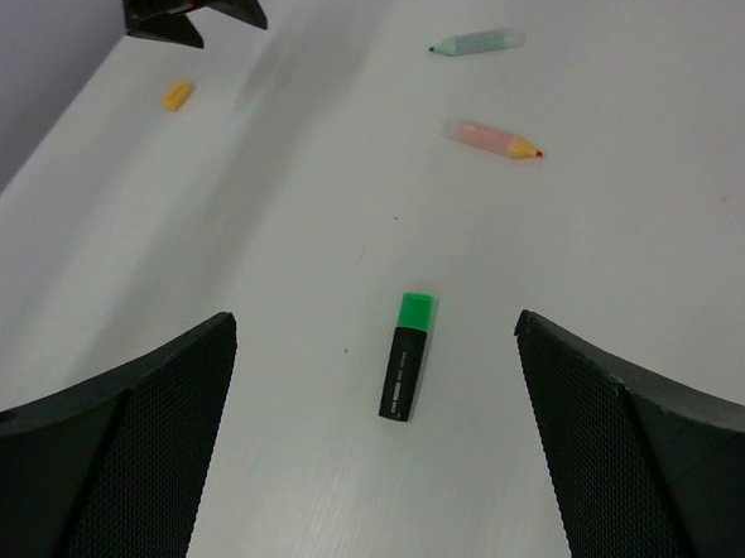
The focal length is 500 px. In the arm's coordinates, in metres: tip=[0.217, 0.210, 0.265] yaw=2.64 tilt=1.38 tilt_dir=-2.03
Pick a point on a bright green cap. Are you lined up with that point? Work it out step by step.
Bright green cap: at (417, 304)
Spot straight below the gripper: (453, 449)
Gap right in the image ~ -0.019 m
Gap up in the image ~ 0.114 m
Image right, in the arm's axes = (cos(yaw), sin(yaw)) = (cos(2.64), sin(2.64)) = (-0.877, 0.481)
Image up, in the arm's axes = (-sin(yaw), cos(yaw)) = (-0.481, -0.877)
Move = gap right * image right + gap up * image up = -0.019 * (-0.877, 0.481) + 0.114 * (-0.481, -0.877) = (-0.038, -0.109) m
Target = tip + move = (0.217, 0.210) + (-0.038, -0.109) = (0.179, 0.101) m
Length of the move = sqrt((-0.038)**2 + (-0.109)**2) = 0.115 m
Lined up (within 0.02 m)? 0.115 >= 0.02, so no
